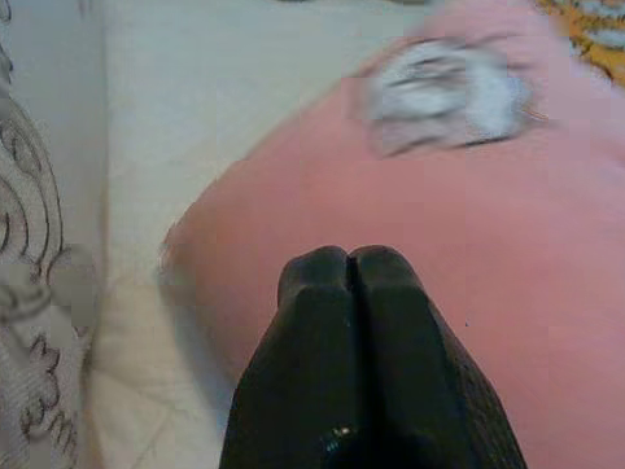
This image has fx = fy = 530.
In camera coordinates, the point at (160, 442) has a depth of 288 millimeters.
Looking through the camera, the point at (22, 366) is about 167 millimeters away.
From where the picture was taken, the point at (248, 110) is about 620 millimeters away.
Relative to the camera, the point at (197, 223) sits at a depth of 296 millimeters.
The camera's distance to the point at (38, 386) comes out to 175 millimeters.
The depth of the point at (130, 187) is 461 millimeters.
The distance of the point at (197, 223) from the point at (130, 187) is about 194 millimeters.
The depth of the point at (34, 108) is 238 millimeters.
